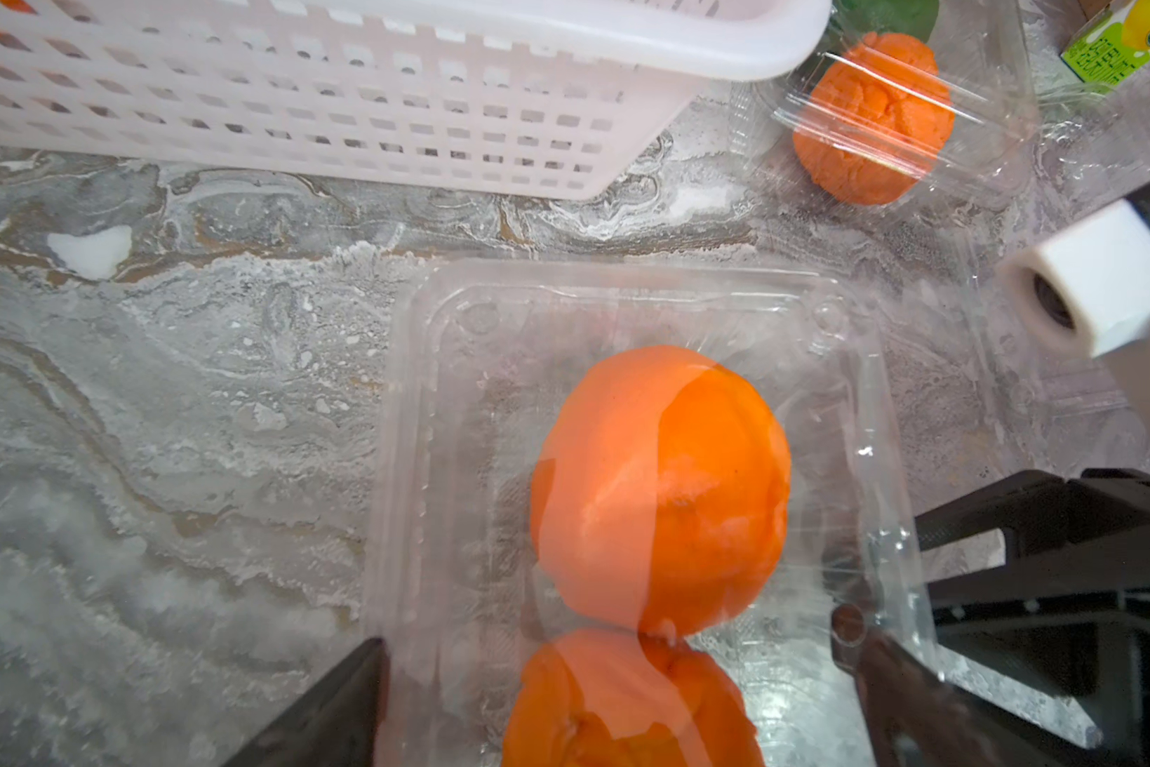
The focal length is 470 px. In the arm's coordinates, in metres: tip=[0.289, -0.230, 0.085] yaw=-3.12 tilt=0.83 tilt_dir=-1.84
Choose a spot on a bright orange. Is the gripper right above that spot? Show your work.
Bright orange: pixel (654, 538)
Going straight down, the gripper lands at: (565, 614)
Gap right in the image ≈ 0.009 m
Gap up in the image ≈ 0.022 m
Image right, in the arm's axes = (cos(yaw), sin(yaw)) = (cos(-3.12), sin(-3.12)) = (-1.000, -0.022)
Image up, in the arm's axes = (-sin(yaw), cos(yaw)) = (0.022, -1.000)
Move = gap right × image right + gap up × image up = 0.009 × (-1.000, -0.022) + 0.022 × (0.022, -1.000) = (-0.009, -0.022) m
Target = tip + move = (0.289, -0.230) + (-0.009, -0.022) = (0.280, -0.252) m
Distance to move = √((-0.009)² + (-0.022)²) = 0.024 m
Lined up (within 0.02 m)? 0.024 ≥ 0.02, so no
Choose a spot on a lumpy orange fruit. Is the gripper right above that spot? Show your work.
Lumpy orange fruit: pixel (892, 102)
Going straight down, the gripper lands at: (565, 614)
Gap right in the image ≈ 0.124 m
Gap up in the image ≈ 0.188 m
Image right, in the arm's axes = (cos(yaw), sin(yaw)) = (cos(-3.12), sin(-3.12)) = (-1.000, -0.022)
Image up, in the arm's axes = (-sin(yaw), cos(yaw)) = (0.022, -1.000)
Move = gap right × image right + gap up × image up = 0.124 × (-1.000, -0.022) + 0.188 × (0.022, -1.000) = (-0.120, -0.191) m
Target = tip + move = (0.289, -0.230) + (-0.120, -0.191) = (0.169, -0.421) m
Distance to move = √((-0.120)² + (-0.191)²) = 0.226 m
Lined up (within 0.02 m)? 0.226 ≥ 0.02, so no
